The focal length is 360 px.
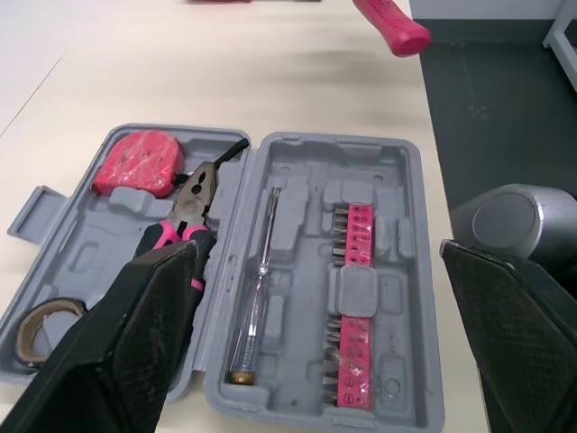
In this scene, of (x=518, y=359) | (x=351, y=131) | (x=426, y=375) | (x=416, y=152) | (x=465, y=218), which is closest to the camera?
(x=518, y=359)

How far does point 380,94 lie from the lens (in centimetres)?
32.4

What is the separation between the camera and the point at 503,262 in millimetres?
75

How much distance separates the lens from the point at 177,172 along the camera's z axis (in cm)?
26.8

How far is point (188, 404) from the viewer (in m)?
0.187

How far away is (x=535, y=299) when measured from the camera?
0.211ft

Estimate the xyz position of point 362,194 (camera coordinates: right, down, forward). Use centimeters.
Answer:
(4.8, -1.5, 23.9)

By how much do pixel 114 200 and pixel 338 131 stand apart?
0.183 metres

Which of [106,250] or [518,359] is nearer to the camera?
[518,359]

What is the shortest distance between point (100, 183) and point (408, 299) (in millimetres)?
228

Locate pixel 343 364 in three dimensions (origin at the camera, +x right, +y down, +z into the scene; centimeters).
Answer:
(2.7, 7.7, 18.3)

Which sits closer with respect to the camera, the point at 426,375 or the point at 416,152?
the point at 426,375

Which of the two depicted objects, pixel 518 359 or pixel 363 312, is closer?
pixel 518 359

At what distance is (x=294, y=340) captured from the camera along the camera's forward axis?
0.198 m

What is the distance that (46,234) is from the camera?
235 millimetres

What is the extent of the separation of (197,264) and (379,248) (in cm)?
11.2

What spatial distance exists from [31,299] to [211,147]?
0.518ft

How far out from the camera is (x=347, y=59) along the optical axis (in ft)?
1.168

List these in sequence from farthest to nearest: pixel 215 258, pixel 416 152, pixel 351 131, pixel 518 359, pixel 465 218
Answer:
pixel 465 218
pixel 351 131
pixel 416 152
pixel 215 258
pixel 518 359

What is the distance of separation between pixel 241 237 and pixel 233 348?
6.7 centimetres

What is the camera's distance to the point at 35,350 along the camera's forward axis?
8.01 inches

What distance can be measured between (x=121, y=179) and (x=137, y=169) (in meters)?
0.014

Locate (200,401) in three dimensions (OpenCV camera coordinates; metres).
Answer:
(-0.049, 0.099, 0.188)
